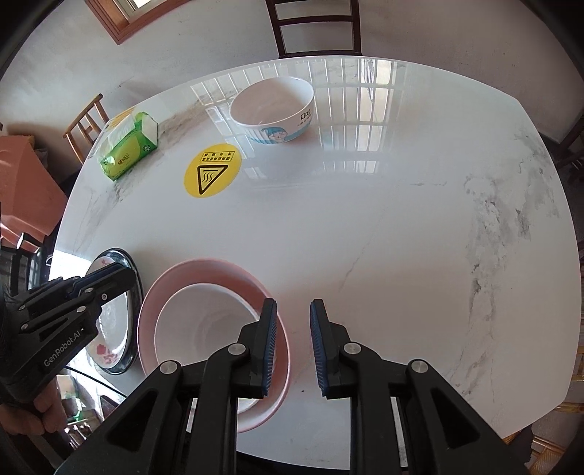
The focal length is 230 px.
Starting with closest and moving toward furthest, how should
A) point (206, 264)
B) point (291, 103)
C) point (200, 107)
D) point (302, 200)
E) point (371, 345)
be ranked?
point (206, 264)
point (371, 345)
point (302, 200)
point (291, 103)
point (200, 107)

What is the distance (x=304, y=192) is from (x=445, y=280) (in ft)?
0.639

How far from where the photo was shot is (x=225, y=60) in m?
0.767

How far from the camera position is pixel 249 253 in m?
0.255

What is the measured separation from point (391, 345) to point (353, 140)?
25.7cm

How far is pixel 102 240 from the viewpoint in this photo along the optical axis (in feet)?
1.066

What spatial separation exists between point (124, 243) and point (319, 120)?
1.225ft

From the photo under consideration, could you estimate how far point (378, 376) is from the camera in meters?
0.062

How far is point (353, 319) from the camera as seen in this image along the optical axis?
0.703 ft

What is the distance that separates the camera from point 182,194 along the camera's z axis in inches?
11.92

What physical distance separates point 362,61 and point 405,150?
26.4 centimetres

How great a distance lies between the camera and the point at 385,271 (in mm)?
221

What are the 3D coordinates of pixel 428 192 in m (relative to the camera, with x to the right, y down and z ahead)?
(0.169, -0.068, 0.233)

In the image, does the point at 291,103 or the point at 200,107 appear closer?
the point at 291,103

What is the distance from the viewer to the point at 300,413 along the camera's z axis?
7.68 inches

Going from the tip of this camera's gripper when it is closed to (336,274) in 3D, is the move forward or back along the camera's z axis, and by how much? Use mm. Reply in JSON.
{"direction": "forward", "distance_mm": 101}

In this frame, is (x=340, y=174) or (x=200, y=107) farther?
(x=200, y=107)

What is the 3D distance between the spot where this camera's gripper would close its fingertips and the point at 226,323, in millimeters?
100

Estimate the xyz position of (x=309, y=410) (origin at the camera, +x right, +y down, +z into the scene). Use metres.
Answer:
(0.020, 0.172, 0.195)

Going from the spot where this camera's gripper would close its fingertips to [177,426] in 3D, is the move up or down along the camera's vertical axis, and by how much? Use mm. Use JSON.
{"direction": "down", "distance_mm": 21}

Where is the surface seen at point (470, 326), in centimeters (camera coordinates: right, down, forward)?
(20.3, 8.8, 18.2)

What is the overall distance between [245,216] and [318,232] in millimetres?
90

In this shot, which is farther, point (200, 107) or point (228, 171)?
point (200, 107)

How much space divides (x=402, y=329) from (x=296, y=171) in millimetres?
222

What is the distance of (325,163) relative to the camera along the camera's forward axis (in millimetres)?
269

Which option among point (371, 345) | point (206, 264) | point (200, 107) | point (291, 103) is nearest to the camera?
point (206, 264)

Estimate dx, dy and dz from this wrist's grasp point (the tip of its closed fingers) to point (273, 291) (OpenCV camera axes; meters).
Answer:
(-0.020, 0.009, 0.109)
